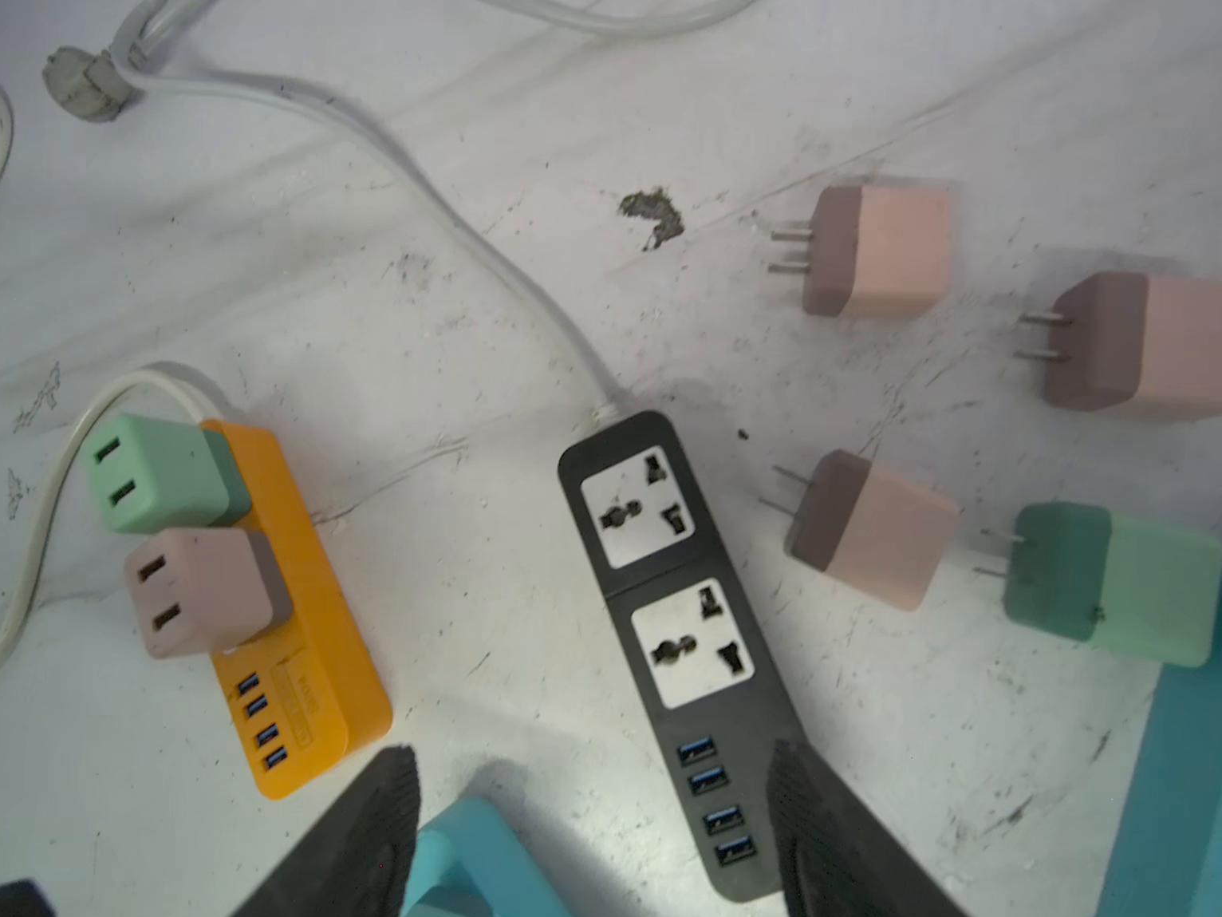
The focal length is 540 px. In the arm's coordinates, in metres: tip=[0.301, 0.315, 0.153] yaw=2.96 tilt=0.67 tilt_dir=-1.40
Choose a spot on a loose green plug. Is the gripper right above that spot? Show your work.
Loose green plug: at (1117, 580)
Going straight down, the gripper lands at: (658, 659)
Offset right in the picture ≈ 0.145 m
Offset up in the picture ≈ 0.026 m
Picture right, in the arm's axes = (cos(yaw), sin(yaw)) = (cos(2.96), sin(2.96)) = (-0.984, 0.181)
Picture up, in the arm's axes = (-sin(yaw), cos(yaw)) = (-0.181, -0.984)
Move = offset right × picture right + offset up × picture up = 0.145 × (-0.984, 0.181) + 0.026 × (-0.181, -0.984) = (-0.147, 0.001) m
New position = tip + move = (0.301, 0.315) + (-0.147, 0.001) = (0.154, 0.316) m
Length of the move = √((-0.147)² + 0.001²) = 0.147 m
Lined up (within 0.02 m)? 0.147 ≥ 0.02, so no
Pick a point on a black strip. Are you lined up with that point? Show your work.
Black strip: at (678, 620)
Going straight down, the gripper lands at: (658, 659)
Offset right in the picture ≈ 0.008 m
Offset up in the picture ≈ 0.013 m
Picture right, in the arm's axes = (cos(yaw), sin(yaw)) = (cos(2.96), sin(2.96)) = (-0.984, 0.181)
Picture up, in the arm's axes = (-sin(yaw), cos(yaw)) = (-0.181, -0.984)
Move = offset right × picture right + offset up × picture up = 0.008 × (-0.984, 0.181) + 0.013 × (-0.181, -0.984) = (-0.010, -0.011) m
New position = tip + move = (0.301, 0.315) + (-0.010, -0.011) = (0.291, 0.304) m
Length of the move = √((-0.010)² + (-0.011)²) = 0.015 m
Lined up (within 0.02 m)? 0.015 < 0.02, so yes
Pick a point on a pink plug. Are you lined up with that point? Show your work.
Pink plug: at (203, 592)
Going straight down, the gripper lands at: (658, 659)
Offset right in the picture ≈ -0.157 m
Offset up in the picture ≈ 0.023 m
Picture right, in the arm's axes = (cos(yaw), sin(yaw)) = (cos(2.96), sin(2.96)) = (-0.984, 0.181)
Picture up, in the arm's axes = (-sin(yaw), cos(yaw)) = (-0.181, -0.984)
Move = offset right × picture right + offset up × picture up = -0.157 × (-0.984, 0.181) + 0.023 × (-0.181, -0.984) = (0.150, -0.051) m
New position = tip + move = (0.301, 0.315) + (0.150, -0.051) = (0.451, 0.264) m
Length of the move = √(0.150² + (-0.051)²) = 0.158 m
Lined up (within 0.02 m)? 0.158 ≥ 0.02, so no
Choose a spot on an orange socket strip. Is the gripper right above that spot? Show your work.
Orange socket strip: at (319, 664)
Going straight down, the gripper lands at: (658, 659)
Offset right in the picture ≈ -0.141 m
Offset up in the picture ≈ -0.007 m
Picture right, in the arm's axes = (cos(yaw), sin(yaw)) = (cos(2.96), sin(2.96)) = (-0.984, 0.181)
Picture up, in the arm's axes = (-sin(yaw), cos(yaw)) = (-0.181, -0.984)
Move = offset right × picture right + offset up × picture up = -0.141 × (-0.984, 0.181) + (-0.007) × (-0.181, -0.984) = (0.140, -0.019) m
New position = tip + move = (0.301, 0.315) + (0.140, -0.019) = (0.441, 0.296) m
Length of the move = √(0.140² + (-0.019)²) = 0.141 m
Lined up (within 0.02 m)? 0.141 ≥ 0.02, so no
